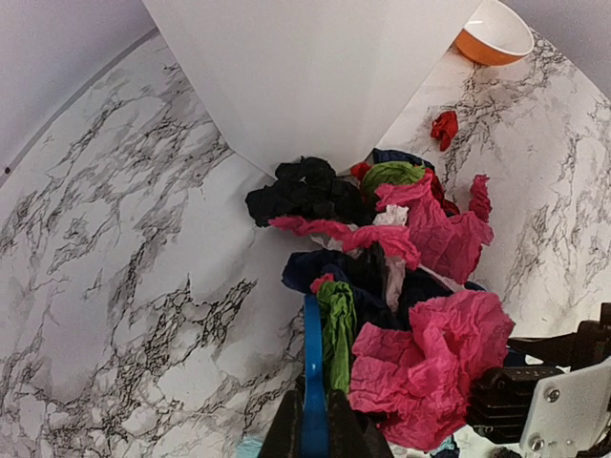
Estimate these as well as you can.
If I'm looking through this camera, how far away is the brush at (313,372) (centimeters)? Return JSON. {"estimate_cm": 9.2}
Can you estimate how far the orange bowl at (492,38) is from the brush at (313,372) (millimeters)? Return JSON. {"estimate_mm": 442}
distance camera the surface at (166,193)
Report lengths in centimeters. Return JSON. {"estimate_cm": 27.3}
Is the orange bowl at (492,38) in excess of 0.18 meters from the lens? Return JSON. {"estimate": true}
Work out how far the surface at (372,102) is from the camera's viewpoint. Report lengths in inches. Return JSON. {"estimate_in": 6.1}
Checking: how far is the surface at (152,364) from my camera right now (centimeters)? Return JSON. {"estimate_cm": 23.5}
